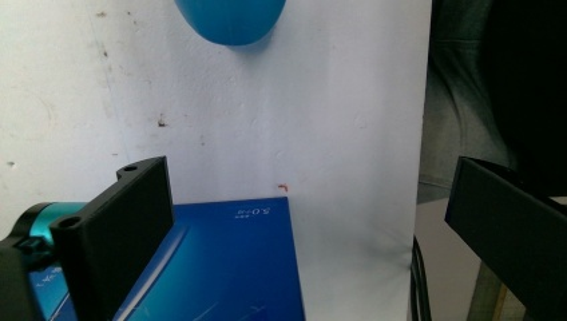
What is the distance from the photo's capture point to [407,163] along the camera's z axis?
30.4 centimetres

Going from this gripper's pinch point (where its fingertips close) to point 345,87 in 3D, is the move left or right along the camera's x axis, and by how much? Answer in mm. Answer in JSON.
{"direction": "right", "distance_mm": 49}

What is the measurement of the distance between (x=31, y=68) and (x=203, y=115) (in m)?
0.154

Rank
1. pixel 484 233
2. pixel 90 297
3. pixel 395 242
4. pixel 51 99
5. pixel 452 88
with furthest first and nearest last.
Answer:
pixel 452 88
pixel 395 242
pixel 51 99
pixel 484 233
pixel 90 297

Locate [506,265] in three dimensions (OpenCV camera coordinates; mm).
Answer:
(60, 28, 78)

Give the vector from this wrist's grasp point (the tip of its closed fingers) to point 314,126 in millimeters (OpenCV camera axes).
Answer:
(21, -36, 174)

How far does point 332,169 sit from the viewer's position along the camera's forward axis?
0.989 feet

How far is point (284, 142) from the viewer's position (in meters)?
0.290

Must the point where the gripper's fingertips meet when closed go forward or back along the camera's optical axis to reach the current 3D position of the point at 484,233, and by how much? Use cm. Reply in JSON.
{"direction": "back", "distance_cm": 2.7}

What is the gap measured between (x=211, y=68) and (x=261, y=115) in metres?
0.062

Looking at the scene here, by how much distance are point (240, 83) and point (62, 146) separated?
183mm

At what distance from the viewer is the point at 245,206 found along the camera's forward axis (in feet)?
0.951

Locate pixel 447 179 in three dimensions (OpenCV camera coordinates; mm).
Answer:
(235, 28, 415)

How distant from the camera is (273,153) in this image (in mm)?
292

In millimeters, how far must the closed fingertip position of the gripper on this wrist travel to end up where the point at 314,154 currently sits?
185

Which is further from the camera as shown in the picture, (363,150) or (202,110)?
(363,150)

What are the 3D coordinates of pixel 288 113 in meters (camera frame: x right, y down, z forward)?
(0.004, -0.046, 0.280)

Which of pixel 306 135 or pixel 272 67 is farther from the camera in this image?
pixel 306 135

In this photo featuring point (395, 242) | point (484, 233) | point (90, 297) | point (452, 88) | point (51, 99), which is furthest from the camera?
point (452, 88)

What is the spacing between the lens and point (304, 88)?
27.4 centimetres

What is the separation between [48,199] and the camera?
11.62 inches

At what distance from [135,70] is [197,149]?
8.9 centimetres

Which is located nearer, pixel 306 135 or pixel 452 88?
pixel 306 135

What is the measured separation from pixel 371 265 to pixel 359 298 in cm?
5.1

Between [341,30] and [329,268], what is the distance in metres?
0.257

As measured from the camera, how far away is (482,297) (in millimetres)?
1200

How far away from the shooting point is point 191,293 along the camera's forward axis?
0.185 m
